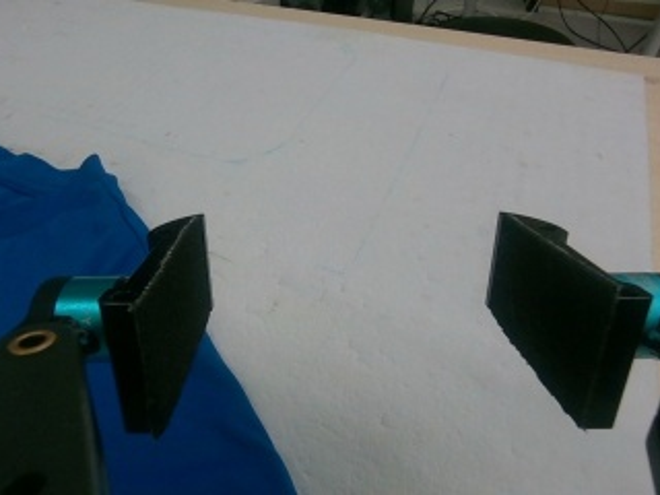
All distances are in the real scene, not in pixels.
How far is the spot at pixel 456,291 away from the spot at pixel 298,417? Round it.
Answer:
A straight line from the spot at pixel 456,291 to the spot at pixel 298,417 would be 3 inches long.
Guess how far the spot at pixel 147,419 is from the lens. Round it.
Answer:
Along the camera's viewing axis, the spot at pixel 147,419 is 3 inches out.
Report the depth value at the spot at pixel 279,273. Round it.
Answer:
Along the camera's viewing axis, the spot at pixel 279,273 is 8 inches out.
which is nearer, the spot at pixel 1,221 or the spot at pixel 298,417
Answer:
Comparing how far the spot at pixel 1,221 and the spot at pixel 298,417 are from the camera, the nearer is the spot at pixel 298,417.
